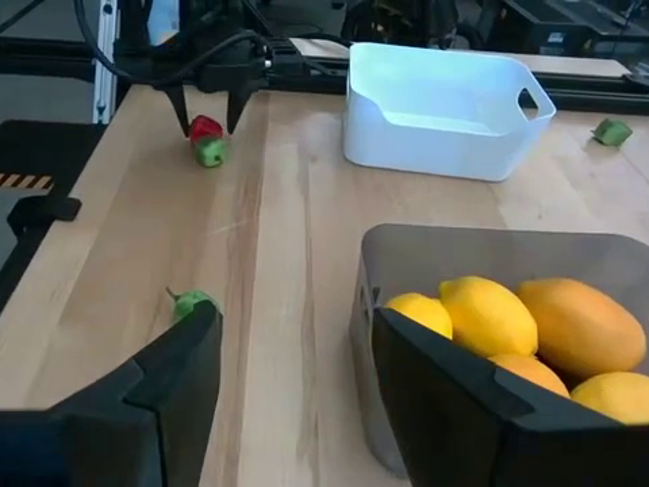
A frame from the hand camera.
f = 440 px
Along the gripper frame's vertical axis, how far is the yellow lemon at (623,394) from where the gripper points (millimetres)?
106 millimetres down
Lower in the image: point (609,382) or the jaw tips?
point (609,382)
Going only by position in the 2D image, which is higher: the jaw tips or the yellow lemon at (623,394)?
the jaw tips
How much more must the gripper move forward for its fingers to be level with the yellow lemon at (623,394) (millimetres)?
roughly 99 millimetres
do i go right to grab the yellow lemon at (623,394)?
yes
